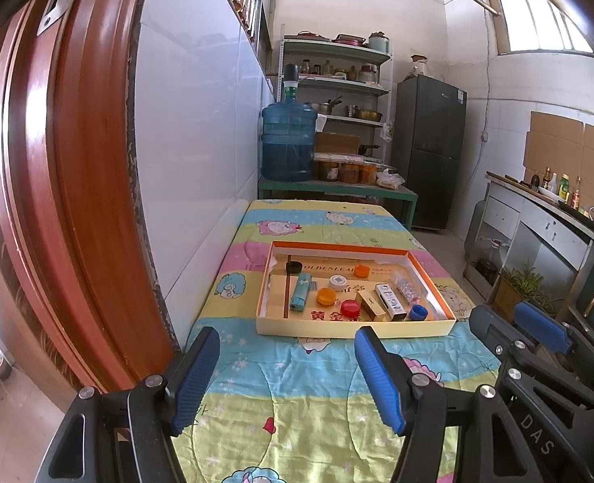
Along the camera's viewing axis, the white cap at x=338, y=282 is 0.410 m out.
Looking at the blue cap at x=417, y=312 and the black cap at x=294, y=267, the camera sits closer to the blue cap.
The white box at x=390, y=302 appears at a camera distance of 0.374 m.
Point x=281, y=425 has a depth from the camera of 0.199 m.
Of point x=278, y=144 and the teal lighter at x=301, y=292, the one with the larger depth is point x=278, y=144.
From where the picture was taken, point x=249, y=447 is about 0.173 m away.
